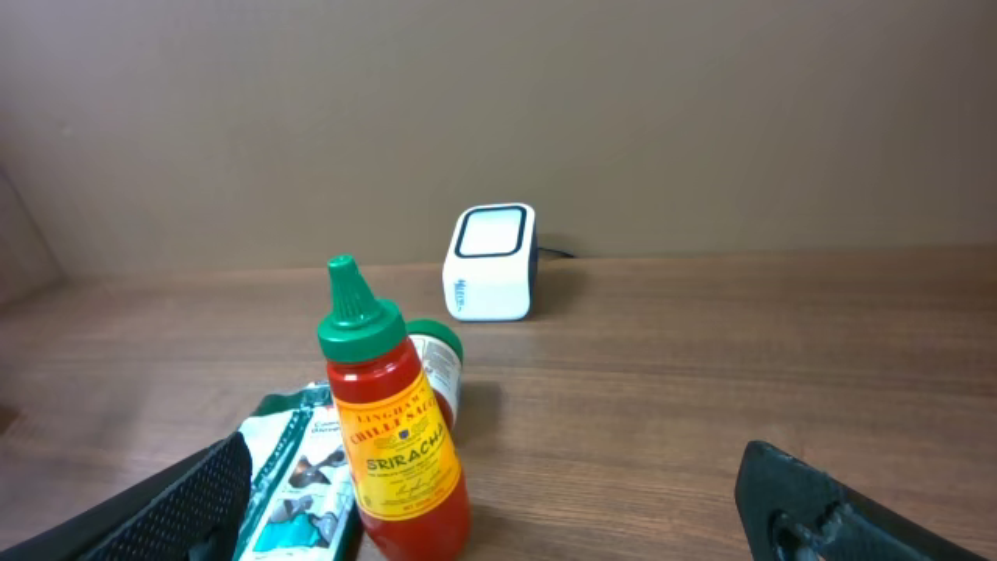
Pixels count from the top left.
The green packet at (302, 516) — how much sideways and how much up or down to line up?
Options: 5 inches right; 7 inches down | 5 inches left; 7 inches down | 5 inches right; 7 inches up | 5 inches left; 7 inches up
5 inches left; 7 inches down
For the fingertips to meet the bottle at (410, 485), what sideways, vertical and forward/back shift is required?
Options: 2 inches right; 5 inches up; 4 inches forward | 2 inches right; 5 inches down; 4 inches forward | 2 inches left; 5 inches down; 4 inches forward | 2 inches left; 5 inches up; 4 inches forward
2 inches left; 5 inches down; 4 inches forward
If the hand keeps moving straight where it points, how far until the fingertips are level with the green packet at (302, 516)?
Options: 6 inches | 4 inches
6 inches
